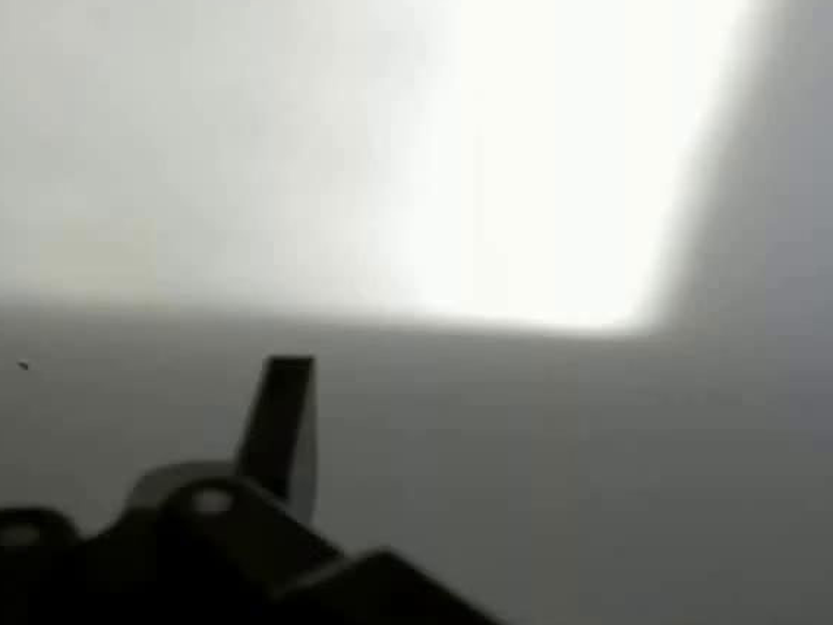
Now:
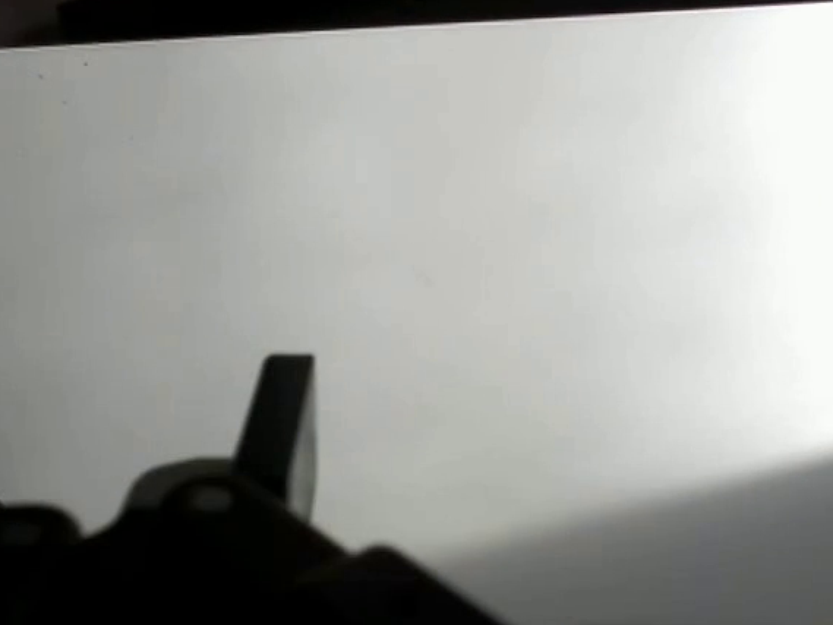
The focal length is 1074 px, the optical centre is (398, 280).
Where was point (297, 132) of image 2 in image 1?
out of view
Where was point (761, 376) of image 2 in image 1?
[407, 226]
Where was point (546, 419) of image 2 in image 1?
[187, 206]
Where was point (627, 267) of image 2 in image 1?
[303, 75]
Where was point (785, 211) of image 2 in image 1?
[472, 66]
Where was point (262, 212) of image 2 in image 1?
out of view
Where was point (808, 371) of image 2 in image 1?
[454, 234]
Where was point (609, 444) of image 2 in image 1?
[243, 249]
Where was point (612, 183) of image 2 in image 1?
out of view
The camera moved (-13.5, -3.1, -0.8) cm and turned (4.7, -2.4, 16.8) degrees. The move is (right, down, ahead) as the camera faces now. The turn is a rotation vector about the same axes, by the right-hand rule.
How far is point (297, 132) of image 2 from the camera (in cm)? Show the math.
In image 1: out of view, so can't triangulate
Depth: about 44.9 cm
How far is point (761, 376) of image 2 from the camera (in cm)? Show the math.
In image 1: (407, 226)
Lens distortion: small
Without the rotation = (407, 226) rotated by (-4.7, 2.4, -16.8) degrees = (448, 306)
Parallax in x = 448 - 761 = -313 px
Pixels from centre = 448 - 398 = 50 px
Depth = (focal length * move right - pixels from centre * move ahead) / parallax = (1074 * (-13.5) - 50 * (-0.8)) / (-313) = (-14499 - (-40)) / (-313) = -14459 / (-313) = 46.2 cm
